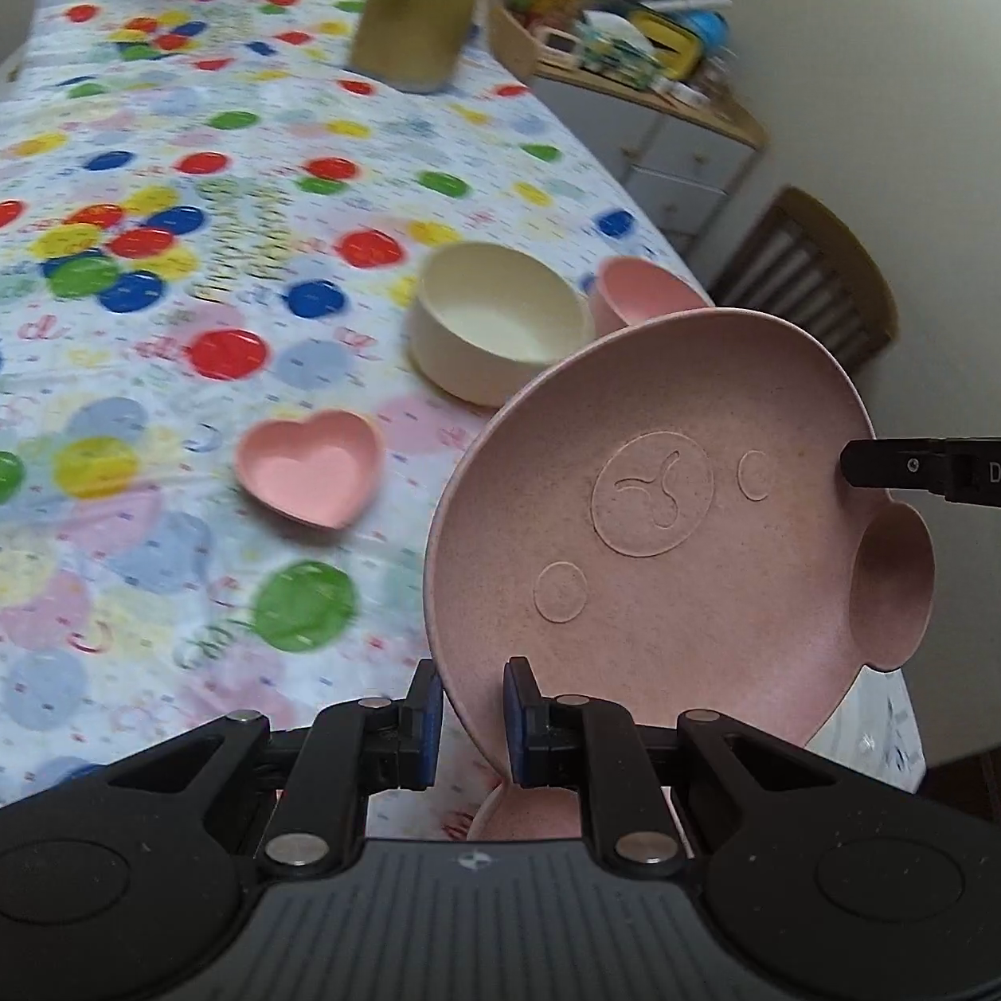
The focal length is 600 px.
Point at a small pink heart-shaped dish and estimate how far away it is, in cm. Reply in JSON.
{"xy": [313, 471], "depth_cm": 30.7}
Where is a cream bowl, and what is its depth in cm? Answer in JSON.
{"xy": [500, 327], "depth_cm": 39.7}
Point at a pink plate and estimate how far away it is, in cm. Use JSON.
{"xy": [647, 542], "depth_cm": 18.4}
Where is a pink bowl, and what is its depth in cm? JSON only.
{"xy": [639, 291], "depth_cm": 43.3}
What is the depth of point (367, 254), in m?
0.401
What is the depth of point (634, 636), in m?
0.187
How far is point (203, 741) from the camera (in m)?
0.081
